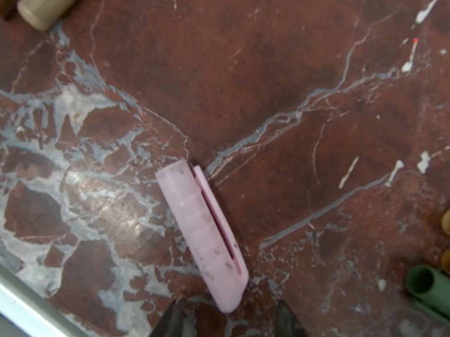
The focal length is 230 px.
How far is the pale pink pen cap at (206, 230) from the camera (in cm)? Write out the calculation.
True size ≈ 5.8 cm
Edges: (174, 163), (240, 302)
Size in the image = √((240 − 174)² + (302 − 163)²) = 154 px
Distance = focal length × true size ÷ size in the image = 230 × 5.8 ÷ 154 = 8.7 cm
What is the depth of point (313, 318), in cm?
10.2
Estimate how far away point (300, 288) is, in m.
0.101
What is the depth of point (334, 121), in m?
0.101
